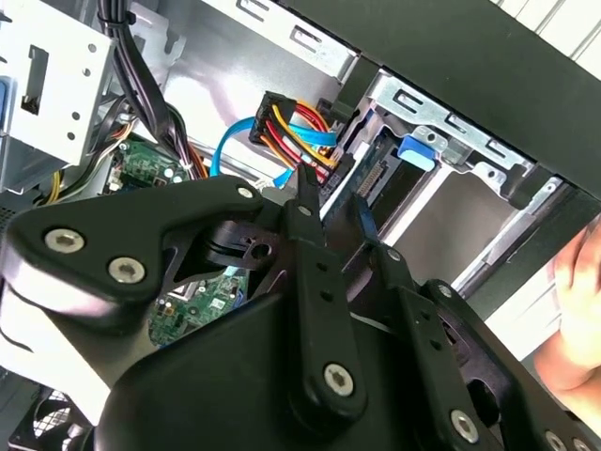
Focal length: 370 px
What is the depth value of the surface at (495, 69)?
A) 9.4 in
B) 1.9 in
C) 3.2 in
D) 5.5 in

D)

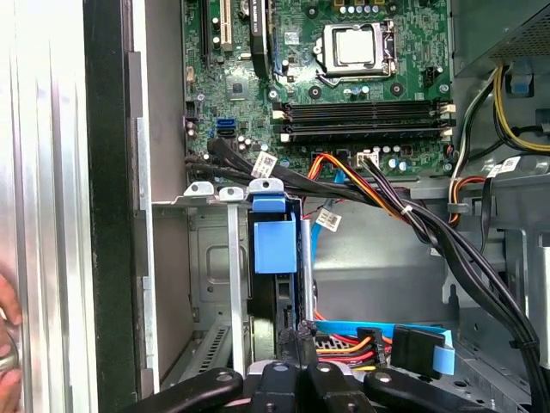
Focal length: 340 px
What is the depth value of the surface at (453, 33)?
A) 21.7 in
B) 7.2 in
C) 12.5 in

C)

